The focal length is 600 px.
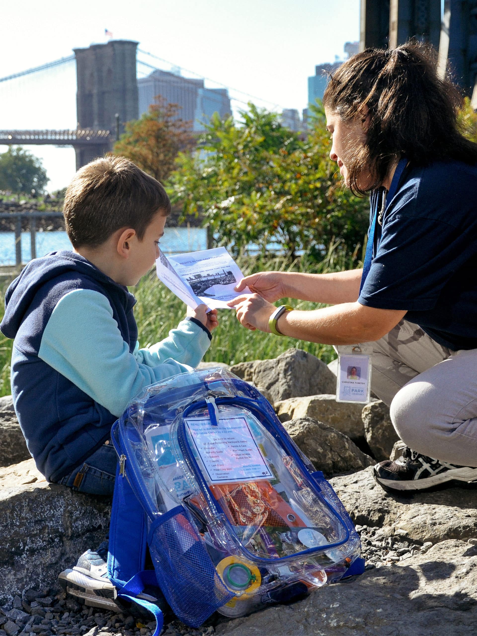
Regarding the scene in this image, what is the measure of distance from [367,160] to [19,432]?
1.82m

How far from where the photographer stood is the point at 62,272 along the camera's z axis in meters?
1.87

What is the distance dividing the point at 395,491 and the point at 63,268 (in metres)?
1.34

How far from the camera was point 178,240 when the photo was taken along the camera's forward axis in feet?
23.5

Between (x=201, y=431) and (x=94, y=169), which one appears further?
(x=94, y=169)

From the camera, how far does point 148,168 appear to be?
79.5 ft

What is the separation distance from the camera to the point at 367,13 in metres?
5.66

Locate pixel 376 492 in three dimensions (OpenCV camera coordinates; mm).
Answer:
(487, 616, 2133)

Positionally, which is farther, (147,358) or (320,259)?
(320,259)

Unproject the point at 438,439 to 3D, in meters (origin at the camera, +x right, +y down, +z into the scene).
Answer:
(0.61, 0.37, 1.85)

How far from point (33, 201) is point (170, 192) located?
34869mm

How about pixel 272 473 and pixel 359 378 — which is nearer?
pixel 272 473

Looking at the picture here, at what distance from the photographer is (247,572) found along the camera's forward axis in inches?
56.7

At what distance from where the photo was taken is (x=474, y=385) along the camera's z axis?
1.84 metres

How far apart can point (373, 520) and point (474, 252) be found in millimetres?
934

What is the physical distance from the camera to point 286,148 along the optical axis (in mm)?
7742

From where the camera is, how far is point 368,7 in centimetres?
564

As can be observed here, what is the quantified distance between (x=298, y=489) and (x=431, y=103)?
122 cm

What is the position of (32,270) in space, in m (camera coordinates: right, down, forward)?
(-0.66, -0.15, 1.93)

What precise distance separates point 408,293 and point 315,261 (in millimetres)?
4977

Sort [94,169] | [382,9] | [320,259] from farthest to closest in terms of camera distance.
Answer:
[320,259]
[382,9]
[94,169]

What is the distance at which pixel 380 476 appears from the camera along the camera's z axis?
6.96 feet

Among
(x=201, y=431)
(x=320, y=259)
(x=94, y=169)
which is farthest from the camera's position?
(x=320, y=259)
